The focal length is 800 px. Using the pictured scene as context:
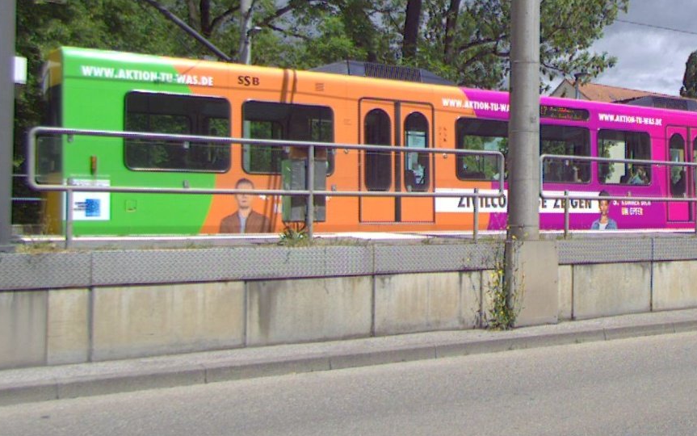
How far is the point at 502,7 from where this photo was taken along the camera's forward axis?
8.05 meters

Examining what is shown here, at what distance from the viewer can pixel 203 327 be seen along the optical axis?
690 centimetres

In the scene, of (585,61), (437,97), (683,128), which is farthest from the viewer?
(585,61)

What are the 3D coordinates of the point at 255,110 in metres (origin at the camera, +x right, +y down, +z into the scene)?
(-1.68, -1.94, 15.38)

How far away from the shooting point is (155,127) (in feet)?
22.4

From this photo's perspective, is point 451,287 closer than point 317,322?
No

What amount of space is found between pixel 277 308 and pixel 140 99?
26.8 ft

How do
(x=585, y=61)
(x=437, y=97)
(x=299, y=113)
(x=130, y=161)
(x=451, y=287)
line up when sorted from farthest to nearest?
(x=585, y=61) > (x=299, y=113) > (x=437, y=97) > (x=130, y=161) > (x=451, y=287)

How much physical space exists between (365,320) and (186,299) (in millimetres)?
1638

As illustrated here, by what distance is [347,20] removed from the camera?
19.9 metres

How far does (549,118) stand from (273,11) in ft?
64.6

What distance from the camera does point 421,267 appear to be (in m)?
7.76

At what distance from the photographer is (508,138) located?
8.16 metres

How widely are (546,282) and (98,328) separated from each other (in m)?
4.31

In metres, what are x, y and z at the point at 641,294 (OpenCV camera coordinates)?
(3.44, 0.88, 8.98)

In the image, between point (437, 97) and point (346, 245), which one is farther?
point (437, 97)

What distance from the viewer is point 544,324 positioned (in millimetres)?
7640

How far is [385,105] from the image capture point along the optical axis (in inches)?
541

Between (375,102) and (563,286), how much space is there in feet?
20.1

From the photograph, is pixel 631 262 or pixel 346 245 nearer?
pixel 346 245

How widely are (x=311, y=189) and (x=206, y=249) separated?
3.56ft

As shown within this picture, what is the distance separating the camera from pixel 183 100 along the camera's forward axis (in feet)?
48.4

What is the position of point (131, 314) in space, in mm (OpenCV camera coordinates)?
(-1675, 723, 6694)
